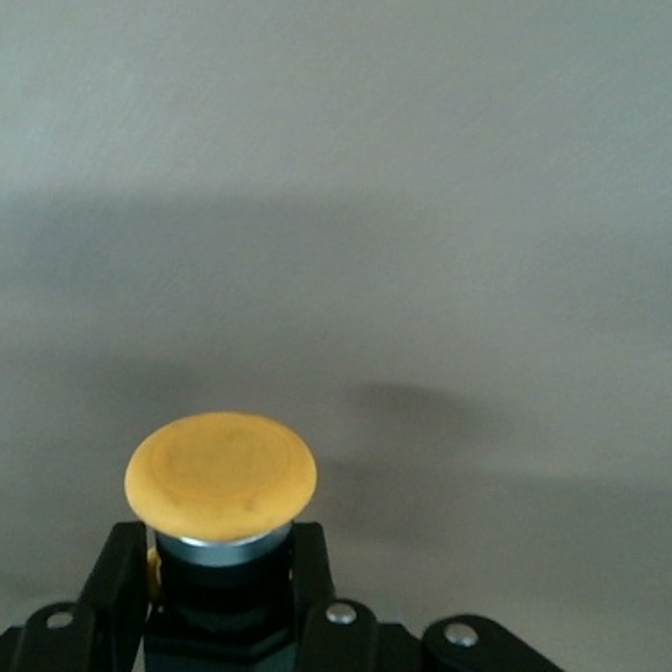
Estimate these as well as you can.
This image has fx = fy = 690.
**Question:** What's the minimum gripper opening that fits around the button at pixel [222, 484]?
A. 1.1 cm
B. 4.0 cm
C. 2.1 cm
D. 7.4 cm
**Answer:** B

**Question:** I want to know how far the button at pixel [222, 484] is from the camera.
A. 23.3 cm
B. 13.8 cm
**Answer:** B

